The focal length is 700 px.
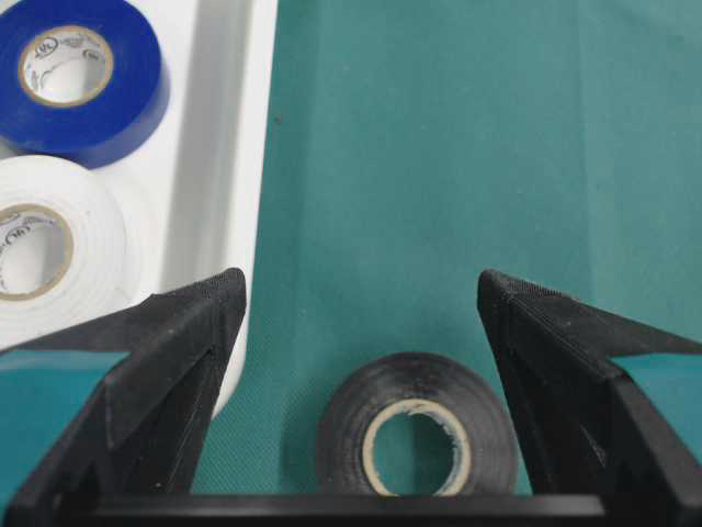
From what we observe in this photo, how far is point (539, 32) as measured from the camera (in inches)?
12.13

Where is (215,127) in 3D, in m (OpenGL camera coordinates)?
(-0.051, 0.054, -0.288)

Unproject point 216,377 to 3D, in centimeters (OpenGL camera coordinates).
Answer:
(-2.6, -2.5, -14.9)

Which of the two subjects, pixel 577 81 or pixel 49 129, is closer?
pixel 49 129

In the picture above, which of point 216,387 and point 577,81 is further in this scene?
point 577,81

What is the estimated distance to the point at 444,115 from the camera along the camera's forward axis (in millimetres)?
295

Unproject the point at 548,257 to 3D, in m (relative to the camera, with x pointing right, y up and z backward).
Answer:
(0.083, 0.001, -0.277)

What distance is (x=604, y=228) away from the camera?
11.08 inches

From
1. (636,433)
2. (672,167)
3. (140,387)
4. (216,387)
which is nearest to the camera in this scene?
(636,433)

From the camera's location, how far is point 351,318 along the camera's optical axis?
267 mm

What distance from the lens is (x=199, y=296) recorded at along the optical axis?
14.0cm

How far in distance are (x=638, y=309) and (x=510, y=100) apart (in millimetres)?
101

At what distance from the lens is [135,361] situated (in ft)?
0.36

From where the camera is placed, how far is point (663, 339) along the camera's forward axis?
0.10 meters

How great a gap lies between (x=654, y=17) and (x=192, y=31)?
20.6 cm

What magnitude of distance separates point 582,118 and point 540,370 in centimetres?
20.6

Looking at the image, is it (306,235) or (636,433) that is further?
(306,235)

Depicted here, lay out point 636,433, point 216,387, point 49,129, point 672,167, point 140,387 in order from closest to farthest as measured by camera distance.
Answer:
point 636,433 → point 140,387 → point 216,387 → point 49,129 → point 672,167

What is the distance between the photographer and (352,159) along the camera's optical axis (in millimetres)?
287

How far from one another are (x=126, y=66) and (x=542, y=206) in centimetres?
17.6

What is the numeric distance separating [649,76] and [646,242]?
77 millimetres

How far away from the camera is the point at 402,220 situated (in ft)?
0.92

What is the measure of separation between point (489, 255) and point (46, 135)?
17.8 cm
